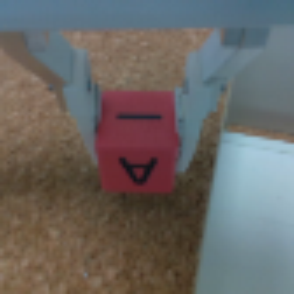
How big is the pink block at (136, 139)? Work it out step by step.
Actual size ≈ 5.3 cm
Edges: (136, 92), (136, 190)
Size in pixels = 190 − 92 = 98 px
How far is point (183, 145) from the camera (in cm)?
18.5
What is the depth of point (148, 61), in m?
0.265
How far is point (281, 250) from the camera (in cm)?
31.0
